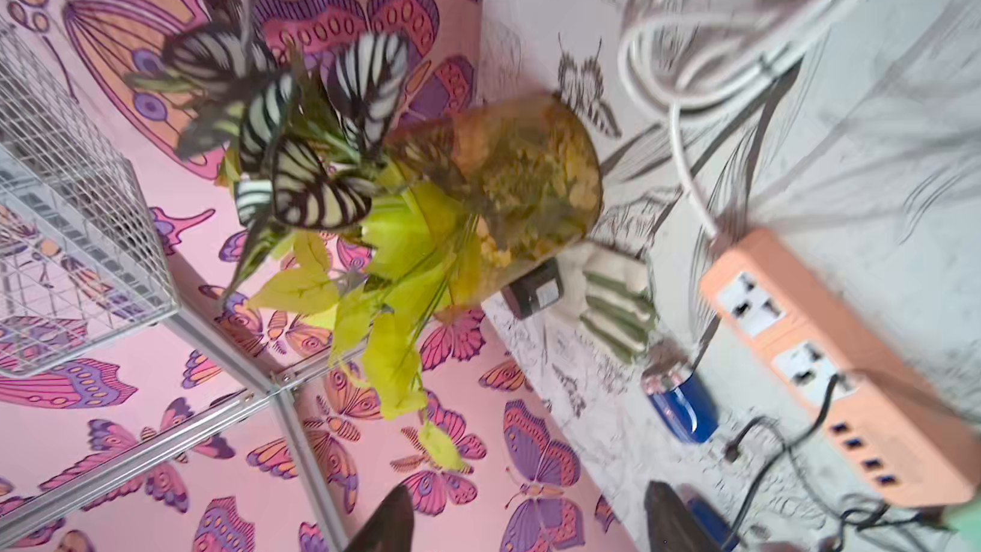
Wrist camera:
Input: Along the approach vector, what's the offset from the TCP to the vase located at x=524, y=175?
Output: Something like 11 inches.
